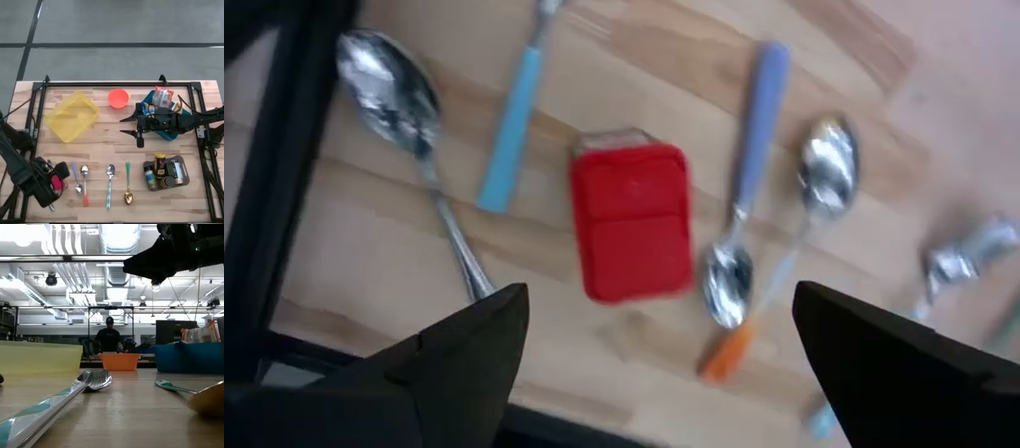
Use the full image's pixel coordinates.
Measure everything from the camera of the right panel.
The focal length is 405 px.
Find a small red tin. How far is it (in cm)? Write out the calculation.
Location: (632, 223)
Endpoints: (575, 222), (689, 214)
Apparent span = sqrt((689 - 575)^2 + (222 - 214)^2) = 114 px
Real span ≈ 4.7 cm
Depth = focal length * real span / apparent span = 405 * 4.7 / 114 = 16.7 cm
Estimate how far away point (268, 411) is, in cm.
3.7
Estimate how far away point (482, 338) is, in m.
0.079
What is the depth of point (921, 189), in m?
0.259
